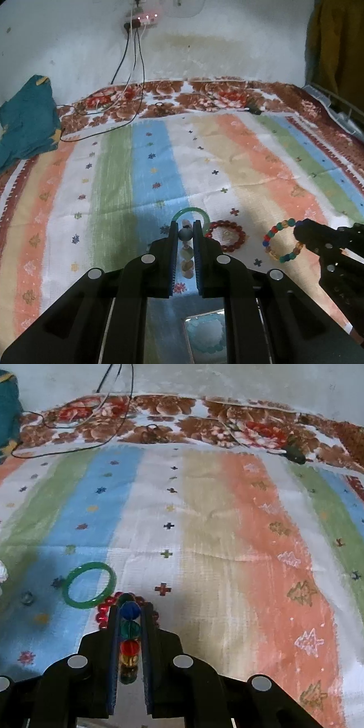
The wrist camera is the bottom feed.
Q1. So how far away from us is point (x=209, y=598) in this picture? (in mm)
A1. It's about 302 millimeters away.

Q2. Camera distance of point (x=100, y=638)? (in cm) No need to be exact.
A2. Looks like 9 centimeters.

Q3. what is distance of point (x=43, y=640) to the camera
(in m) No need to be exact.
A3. Approximately 0.24 meters.

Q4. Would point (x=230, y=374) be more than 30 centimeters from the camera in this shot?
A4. Yes.

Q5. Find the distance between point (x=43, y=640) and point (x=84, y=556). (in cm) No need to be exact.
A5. approx 14 centimeters

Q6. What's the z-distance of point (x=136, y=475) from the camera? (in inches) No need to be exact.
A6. Approximately 20 inches.

